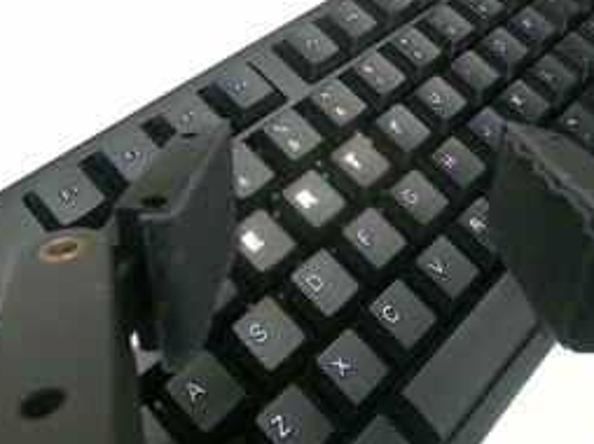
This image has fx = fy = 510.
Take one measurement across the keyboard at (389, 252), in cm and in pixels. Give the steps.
True size ≈ 13.1 cm
Endpoints: (266, 39), (490, 425)
Apparent size = sqrt((490 - 266)^2 + (425 - 39)^2) = 446 px
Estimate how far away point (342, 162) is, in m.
0.14
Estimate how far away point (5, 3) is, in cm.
17.8
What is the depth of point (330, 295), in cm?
12.7
